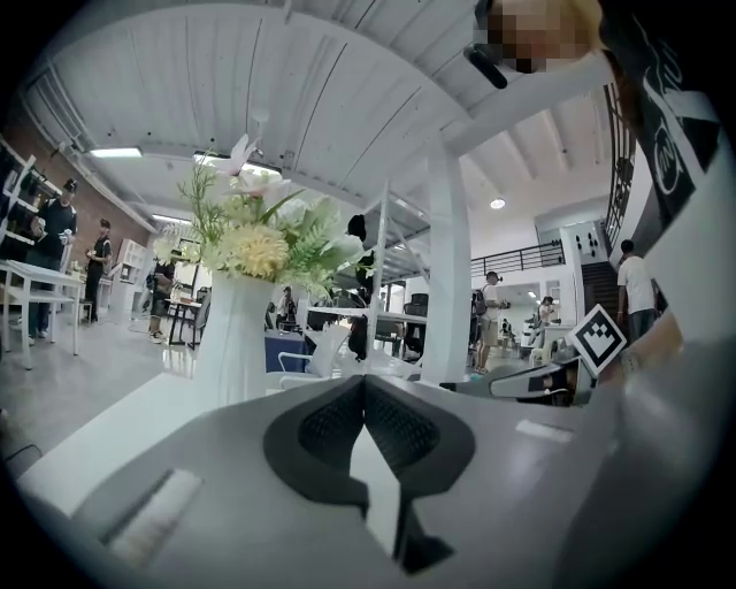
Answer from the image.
More than 90 millimeters between the camera and the vase @ (236, 335)? Answer in JSON.
Answer: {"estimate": true}
Depth ordering question: point (413, 148) in front of point (438, 182) relative to the camera? Answer in JSON.
Answer: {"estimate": false}
Hey, which is nearer the camera, point (470, 171) or point (365, 328)? Answer in JSON.
Answer: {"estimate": "point (365, 328)"}
